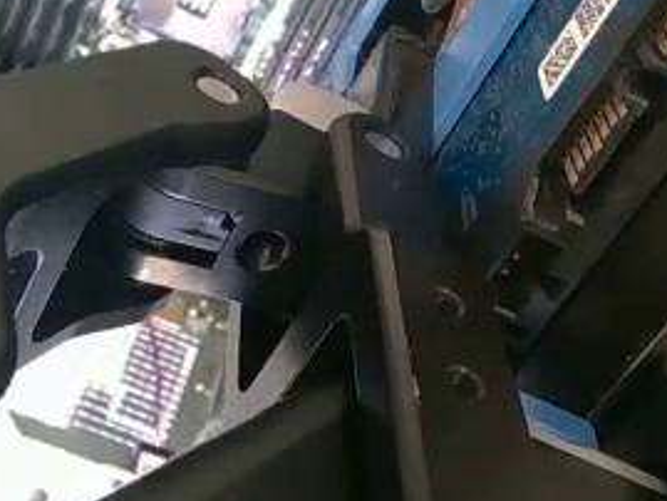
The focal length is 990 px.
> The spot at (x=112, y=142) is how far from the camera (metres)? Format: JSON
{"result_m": 0.094}
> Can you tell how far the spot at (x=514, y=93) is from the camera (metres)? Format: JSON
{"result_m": 0.116}
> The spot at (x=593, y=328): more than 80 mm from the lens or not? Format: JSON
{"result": true}
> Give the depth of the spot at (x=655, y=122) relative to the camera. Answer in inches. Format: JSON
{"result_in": 3.8}
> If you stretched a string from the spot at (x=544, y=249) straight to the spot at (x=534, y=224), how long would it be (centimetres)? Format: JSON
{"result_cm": 0.4}
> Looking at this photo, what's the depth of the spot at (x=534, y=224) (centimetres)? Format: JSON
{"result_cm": 10.4}
